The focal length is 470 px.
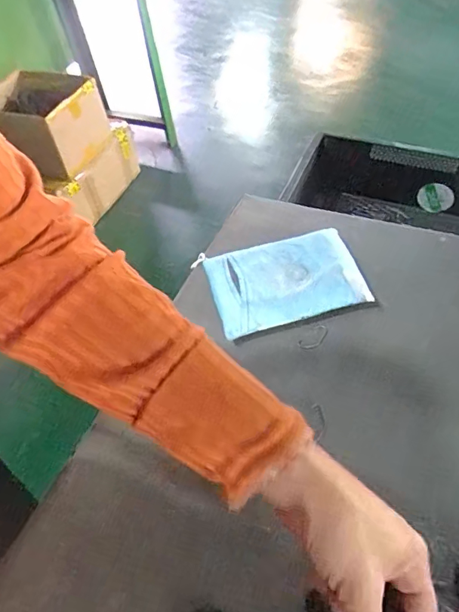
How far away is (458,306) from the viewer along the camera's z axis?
50.3cm

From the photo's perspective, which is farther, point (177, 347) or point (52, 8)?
point (52, 8)

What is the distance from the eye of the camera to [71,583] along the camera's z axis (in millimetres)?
362

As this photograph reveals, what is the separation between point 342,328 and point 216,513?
0.760 ft

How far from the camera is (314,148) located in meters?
0.84

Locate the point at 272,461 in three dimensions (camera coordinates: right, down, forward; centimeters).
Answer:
(2.3, 8.3, 24.6)

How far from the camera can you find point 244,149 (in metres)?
2.11

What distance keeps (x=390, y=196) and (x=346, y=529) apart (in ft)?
2.51

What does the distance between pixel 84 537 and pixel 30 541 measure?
0.138 ft

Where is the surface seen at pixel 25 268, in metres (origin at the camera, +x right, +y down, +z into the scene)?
(-0.108, -0.020, 0.252)

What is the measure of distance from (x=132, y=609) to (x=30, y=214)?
0.29 metres

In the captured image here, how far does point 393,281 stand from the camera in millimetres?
544

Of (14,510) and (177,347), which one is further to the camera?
(14,510)

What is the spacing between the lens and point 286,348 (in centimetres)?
48.7

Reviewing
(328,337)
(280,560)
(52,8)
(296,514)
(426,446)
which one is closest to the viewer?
(296,514)

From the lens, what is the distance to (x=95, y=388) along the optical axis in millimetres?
266

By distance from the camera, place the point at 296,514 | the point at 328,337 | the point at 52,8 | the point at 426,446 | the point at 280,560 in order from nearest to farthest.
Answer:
the point at 296,514
the point at 280,560
the point at 426,446
the point at 328,337
the point at 52,8

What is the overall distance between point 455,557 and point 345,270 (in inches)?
11.41

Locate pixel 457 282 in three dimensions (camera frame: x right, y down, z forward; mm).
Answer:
(261, -27, 525)

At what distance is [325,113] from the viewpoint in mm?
2581

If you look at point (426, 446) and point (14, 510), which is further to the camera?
point (14, 510)

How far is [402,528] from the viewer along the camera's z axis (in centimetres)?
25.5

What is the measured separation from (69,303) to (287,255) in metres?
0.32
